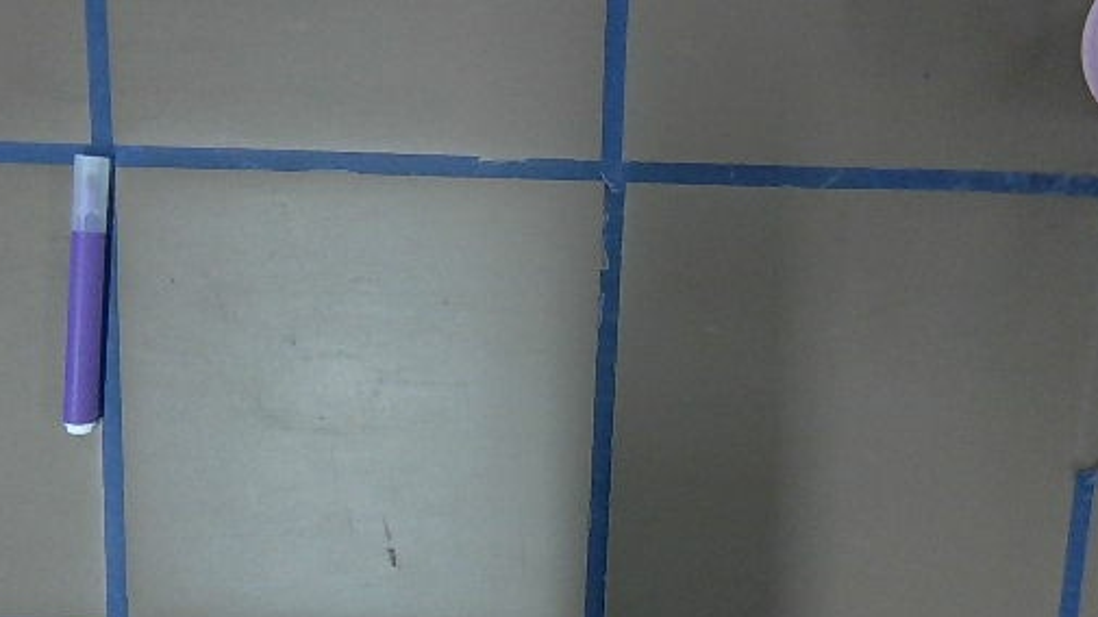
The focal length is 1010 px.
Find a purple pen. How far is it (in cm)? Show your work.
Pixel: (90, 170)
Edge pixels: (80, 433), (93, 158)
Apparent size = sqrt((93 - 80)^2 + (433 - 158)^2) = 275 px
Actual size: about 13.2 cm
Depth = focal length * actual size / apparent size = 1010 * 13.2 / 275 = 48.5 cm
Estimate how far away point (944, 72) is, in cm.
46.8
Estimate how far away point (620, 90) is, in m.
0.470
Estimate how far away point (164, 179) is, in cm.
47.8
